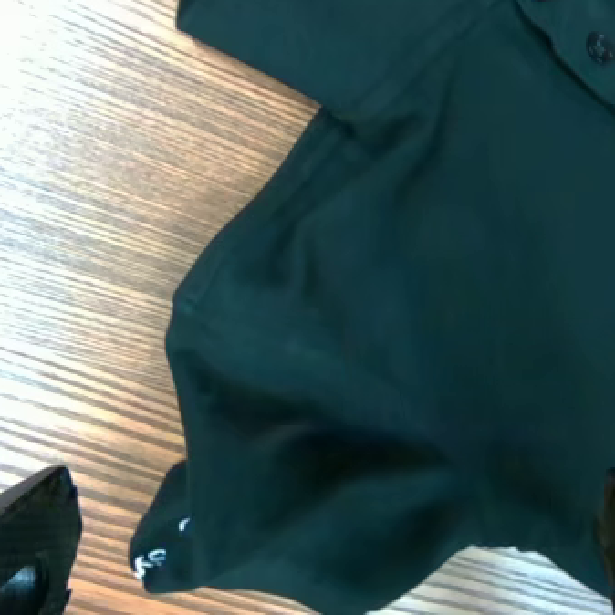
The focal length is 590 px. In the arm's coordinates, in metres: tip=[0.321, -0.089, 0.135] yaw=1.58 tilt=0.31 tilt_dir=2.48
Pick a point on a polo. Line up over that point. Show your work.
Polo: pixel (562, 274)
Spot straight below the gripper: (268, 297)
Gap right in the image ≈ 0.129 m
Gap up in the image ≈ 0.004 m
Image right, in the arm's axes = (cos(yaw), sin(yaw)) = (cos(1.58), sin(1.58)) = (-0.009, 1.000)
Image up, in the arm's axes = (-sin(yaw), cos(yaw)) = (-1.000, -0.009)
Move = gap right * image right + gap up * image up = 0.129 * (-0.009, 1.000) + 0.004 * (-1.000, -0.009) = (-0.005, 0.129) m
Goal = tip + move = (0.321, -0.089) + (-0.005, 0.129) = (0.316, 0.040) m
Distance to move = sqrt((-0.005)^2 + 0.129^2) = 0.129 m
Already lined up (within 0.02 m)? 0.129 >= 0.02, so no
